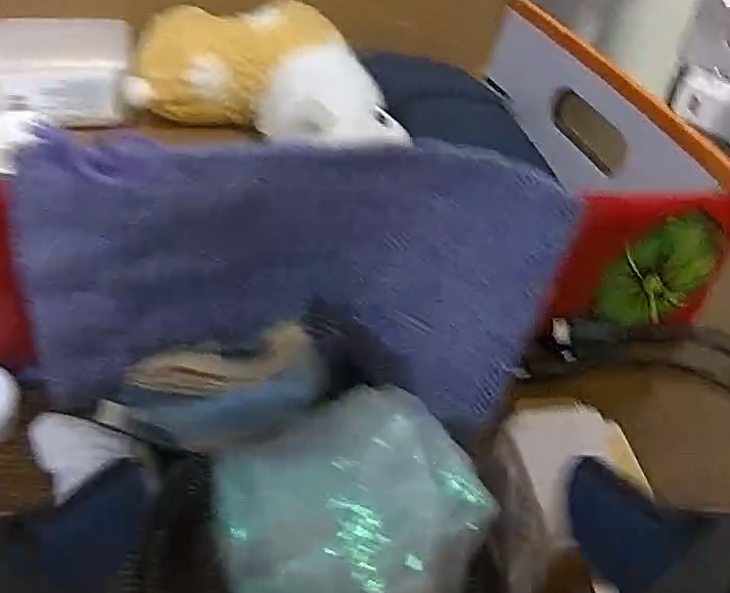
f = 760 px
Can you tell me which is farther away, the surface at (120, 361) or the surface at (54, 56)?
Comparing how far the surface at (120, 361) and the surface at (54, 56) are from the camera, the farther is the surface at (54, 56).
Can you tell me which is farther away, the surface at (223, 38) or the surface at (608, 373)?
Comparing how far the surface at (223, 38) and the surface at (608, 373) are from the camera, the farther is the surface at (223, 38).
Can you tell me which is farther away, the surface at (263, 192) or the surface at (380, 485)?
Comparing how far the surface at (263, 192) and the surface at (380, 485) are from the camera, the farther is the surface at (263, 192).
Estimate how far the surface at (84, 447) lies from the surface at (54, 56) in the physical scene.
Taking depth into account, the surface at (54, 56) and the surface at (84, 447) are 22.1 cm apart.
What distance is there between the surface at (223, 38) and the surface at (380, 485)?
Straight-line distance, the surface at (223, 38) to the surface at (380, 485): 25.8 cm.
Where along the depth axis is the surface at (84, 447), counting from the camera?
The camera sees the surface at (84, 447) at a depth of 17.7 cm.
